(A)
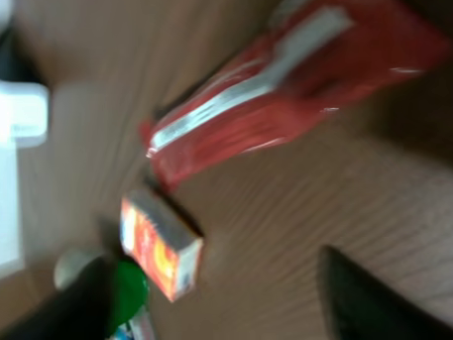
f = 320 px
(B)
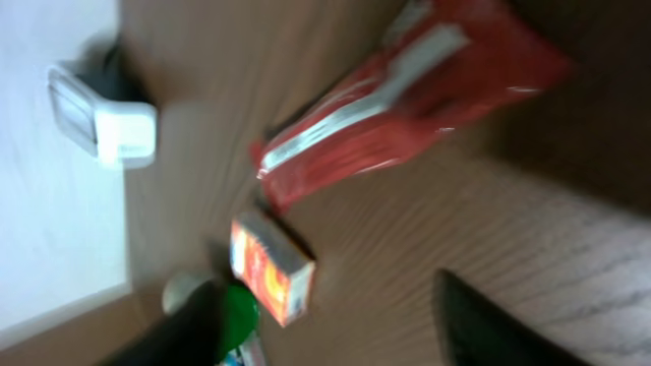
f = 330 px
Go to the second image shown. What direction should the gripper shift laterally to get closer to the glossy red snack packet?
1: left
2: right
2
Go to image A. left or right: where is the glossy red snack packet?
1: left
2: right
2
